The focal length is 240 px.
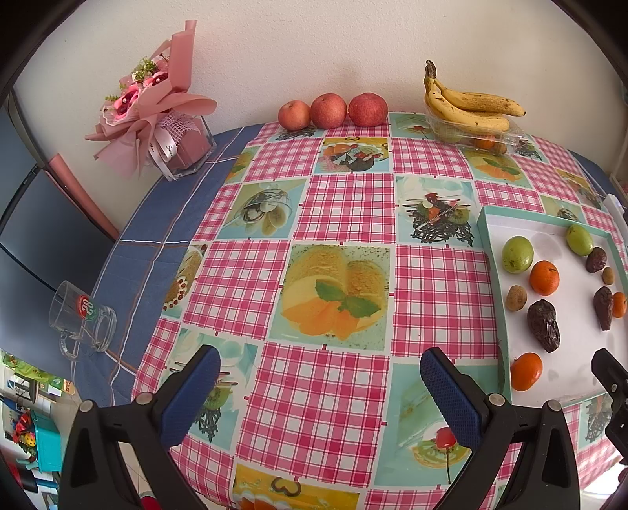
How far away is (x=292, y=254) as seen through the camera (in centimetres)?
28.0

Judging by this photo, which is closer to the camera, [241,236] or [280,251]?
[280,251]

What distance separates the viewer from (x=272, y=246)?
0.293 meters

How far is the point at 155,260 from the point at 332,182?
0.312 m

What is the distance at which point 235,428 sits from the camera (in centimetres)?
18.7

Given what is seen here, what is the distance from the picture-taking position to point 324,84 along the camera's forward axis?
406 mm

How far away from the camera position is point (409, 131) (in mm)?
377

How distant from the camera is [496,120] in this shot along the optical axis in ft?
0.858

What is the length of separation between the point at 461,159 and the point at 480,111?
0.130m

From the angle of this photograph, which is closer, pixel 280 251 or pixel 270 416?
pixel 270 416

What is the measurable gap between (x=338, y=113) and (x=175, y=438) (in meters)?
0.501

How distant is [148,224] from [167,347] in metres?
0.291

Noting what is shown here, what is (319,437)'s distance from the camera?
175 millimetres

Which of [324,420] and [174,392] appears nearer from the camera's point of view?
[174,392]

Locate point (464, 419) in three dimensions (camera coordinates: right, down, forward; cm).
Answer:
(5.0, 4.9, 6.0)

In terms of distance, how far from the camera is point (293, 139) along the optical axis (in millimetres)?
417

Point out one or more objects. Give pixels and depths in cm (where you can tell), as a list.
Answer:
- pink bouquet (156,114): 26.3 cm
- glass mug (80,318)

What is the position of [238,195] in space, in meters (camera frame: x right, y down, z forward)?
(-0.130, -0.132, 0.363)
